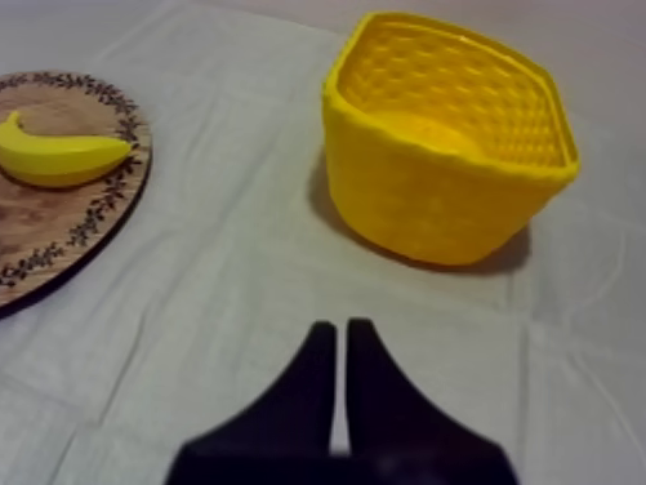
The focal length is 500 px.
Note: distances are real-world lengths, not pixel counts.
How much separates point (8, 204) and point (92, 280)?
4.33 inches

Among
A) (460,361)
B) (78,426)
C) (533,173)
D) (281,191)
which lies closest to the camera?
(78,426)

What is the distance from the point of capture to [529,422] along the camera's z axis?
28.1 cm

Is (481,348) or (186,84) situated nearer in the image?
(481,348)

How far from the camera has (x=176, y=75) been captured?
1.565 feet

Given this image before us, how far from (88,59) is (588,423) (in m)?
0.575

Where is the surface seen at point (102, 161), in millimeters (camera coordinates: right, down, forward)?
(-162, -59, 339)

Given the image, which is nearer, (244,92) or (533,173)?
(533,173)

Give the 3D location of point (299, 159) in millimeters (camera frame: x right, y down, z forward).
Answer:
(-20, -69, 415)

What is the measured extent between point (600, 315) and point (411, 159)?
210 mm

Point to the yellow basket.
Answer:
(445, 134)

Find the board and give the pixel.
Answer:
[81, 226]

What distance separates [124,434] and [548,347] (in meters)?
0.280

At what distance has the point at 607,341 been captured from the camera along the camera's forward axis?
1.095 feet

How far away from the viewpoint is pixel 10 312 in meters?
0.273

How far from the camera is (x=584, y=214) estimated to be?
0.433m

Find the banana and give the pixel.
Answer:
(53,154)

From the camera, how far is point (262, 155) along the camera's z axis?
0.410m

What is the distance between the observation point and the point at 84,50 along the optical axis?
49.4cm

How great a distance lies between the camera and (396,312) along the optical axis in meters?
0.325
